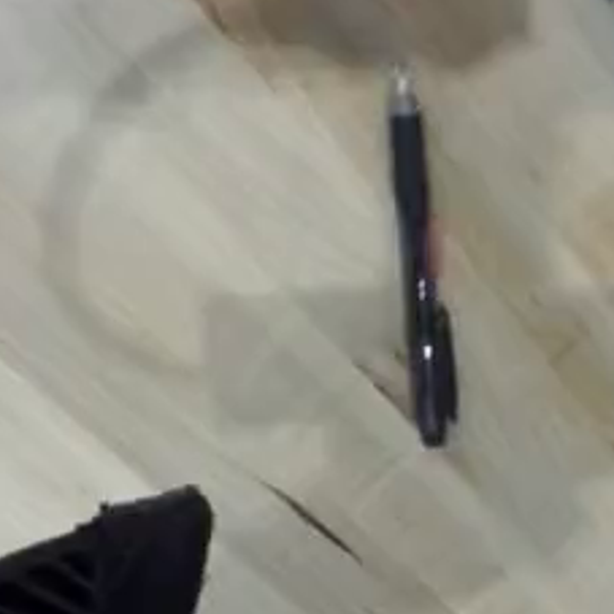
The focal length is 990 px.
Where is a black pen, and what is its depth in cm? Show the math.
Pixel: (417, 261)
Endpoints: (406, 68), (438, 448)
Span in the image = √((438 − 406)² + (448 − 68)²) = 381 px
True span ≈ 13.9 cm
Distance = focal length × true span ÷ span in the image = 990 × 13.9 ÷ 381 = 36.1 cm
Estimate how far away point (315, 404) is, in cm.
38.2
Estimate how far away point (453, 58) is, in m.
0.336
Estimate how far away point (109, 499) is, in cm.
38.4
